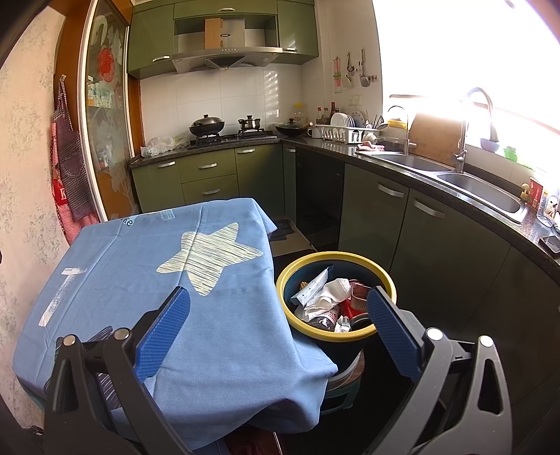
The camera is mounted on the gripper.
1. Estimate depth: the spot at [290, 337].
I'd say 25.0 cm.
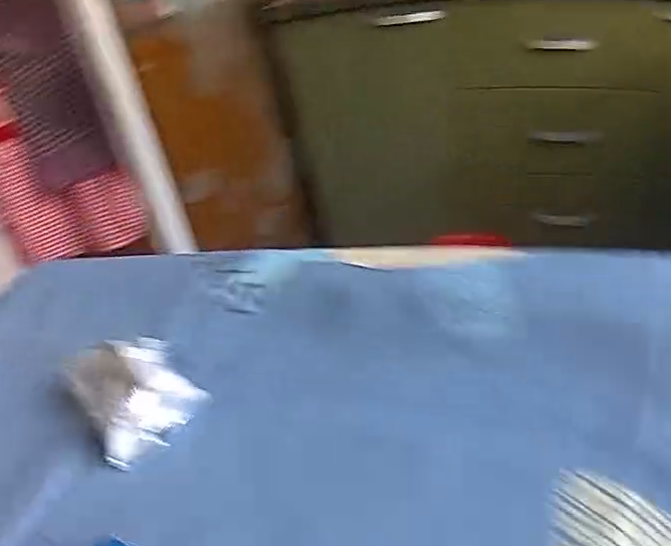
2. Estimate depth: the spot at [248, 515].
I'd say 24.3 cm.
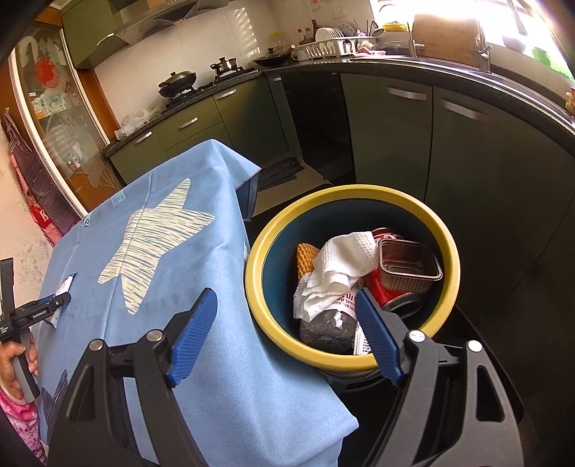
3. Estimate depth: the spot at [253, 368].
I'd say 13.7 cm.
